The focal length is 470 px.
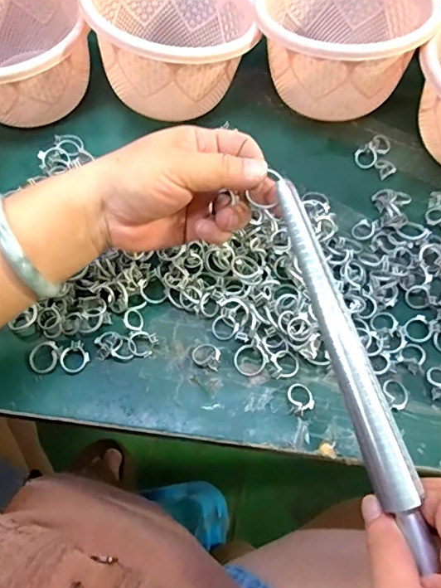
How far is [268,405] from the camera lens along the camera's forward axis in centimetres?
32.7

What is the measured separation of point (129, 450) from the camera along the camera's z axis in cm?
98.1

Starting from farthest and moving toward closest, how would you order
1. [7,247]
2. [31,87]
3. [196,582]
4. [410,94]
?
1. [410,94]
2. [31,87]
3. [196,582]
4. [7,247]

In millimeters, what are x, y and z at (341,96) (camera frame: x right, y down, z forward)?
(103, -168, 399)

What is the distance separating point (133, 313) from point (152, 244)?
7.7cm

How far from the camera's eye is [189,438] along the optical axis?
320 millimetres

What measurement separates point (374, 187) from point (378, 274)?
0.092 metres

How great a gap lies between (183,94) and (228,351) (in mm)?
223

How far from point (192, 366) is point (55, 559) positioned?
0.546 feet

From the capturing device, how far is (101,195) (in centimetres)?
26.9

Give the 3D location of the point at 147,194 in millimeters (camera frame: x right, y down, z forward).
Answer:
(-41, -56, 262)

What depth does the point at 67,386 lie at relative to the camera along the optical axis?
0.337 m

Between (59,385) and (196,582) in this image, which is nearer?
(196,582)

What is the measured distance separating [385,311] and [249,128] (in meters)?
0.215

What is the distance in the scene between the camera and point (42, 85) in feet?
1.306

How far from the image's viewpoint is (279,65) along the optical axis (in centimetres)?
40.4

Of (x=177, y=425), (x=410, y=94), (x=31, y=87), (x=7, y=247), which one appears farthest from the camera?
(x=410, y=94)

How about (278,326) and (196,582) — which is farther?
(278,326)

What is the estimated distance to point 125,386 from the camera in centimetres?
33.6

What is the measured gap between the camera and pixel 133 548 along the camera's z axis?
28.1cm

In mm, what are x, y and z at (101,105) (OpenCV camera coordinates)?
(-117, -185, 456)

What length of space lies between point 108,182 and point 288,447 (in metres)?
0.203
